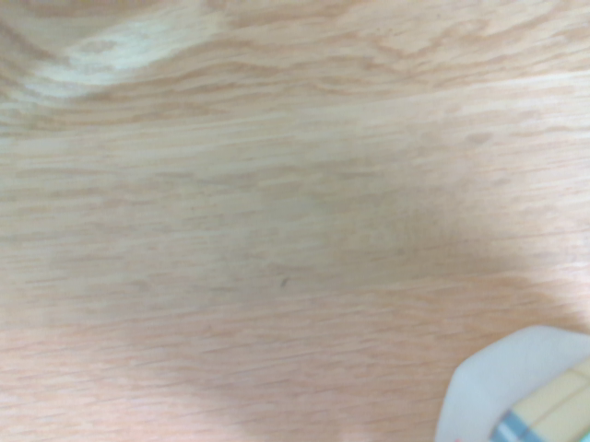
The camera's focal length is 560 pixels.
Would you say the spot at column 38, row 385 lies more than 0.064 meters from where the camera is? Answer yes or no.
Yes.
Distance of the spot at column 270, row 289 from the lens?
0.156 meters.
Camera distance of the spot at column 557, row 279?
0.157 meters.
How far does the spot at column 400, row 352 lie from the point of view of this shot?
0.157 meters.
